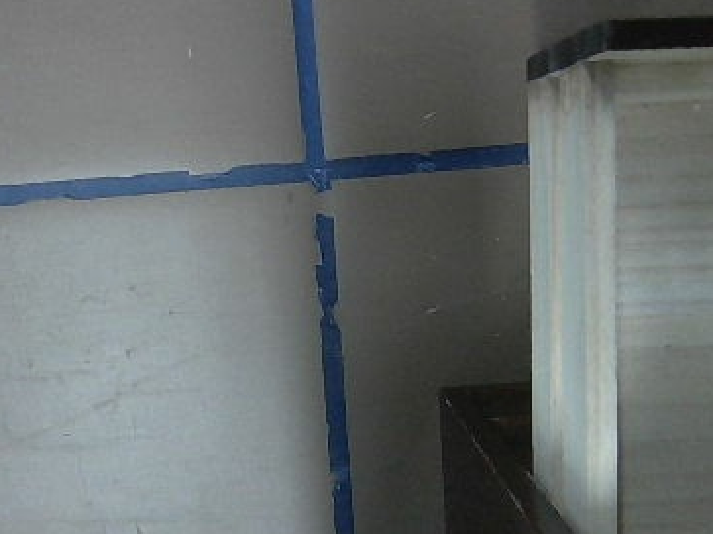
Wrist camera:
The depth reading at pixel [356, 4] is 436 mm.
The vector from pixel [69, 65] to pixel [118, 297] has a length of 115 mm.
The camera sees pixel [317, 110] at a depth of 441 mm.
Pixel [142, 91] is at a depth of 432 mm.
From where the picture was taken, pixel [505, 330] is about 465 mm away.
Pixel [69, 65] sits 427 mm from the camera.
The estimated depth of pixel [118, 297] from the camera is 445 mm.
